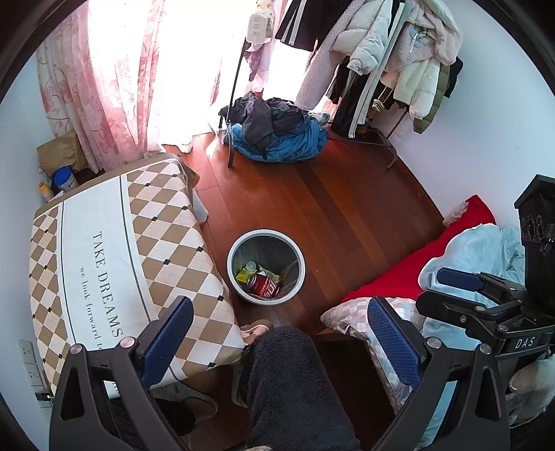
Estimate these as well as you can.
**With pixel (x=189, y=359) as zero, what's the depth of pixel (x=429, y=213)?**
It's 46.2 inches deeper.

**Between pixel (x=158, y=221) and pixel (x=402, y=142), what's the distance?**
About 78.0 inches apart.

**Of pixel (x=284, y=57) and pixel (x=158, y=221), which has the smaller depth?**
Pixel (x=158, y=221) is nearer the lens.

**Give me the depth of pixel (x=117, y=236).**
Pixel (x=117, y=236) sits about 16.2 inches away.

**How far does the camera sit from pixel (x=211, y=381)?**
Close to 25.9 inches.

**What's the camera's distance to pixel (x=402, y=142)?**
Approximately 61.7 inches.

